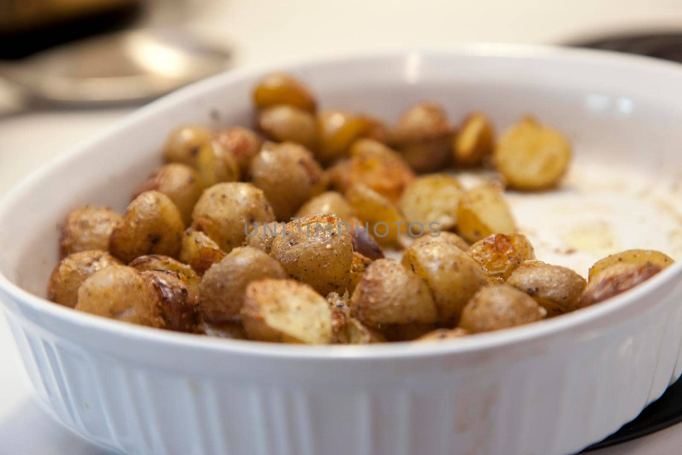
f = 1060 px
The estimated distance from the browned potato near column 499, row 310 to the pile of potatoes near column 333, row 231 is 80 mm.
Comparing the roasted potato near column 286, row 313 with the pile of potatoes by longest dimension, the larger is the pile of potatoes.
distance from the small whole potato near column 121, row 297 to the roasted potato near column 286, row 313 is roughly 63 mm
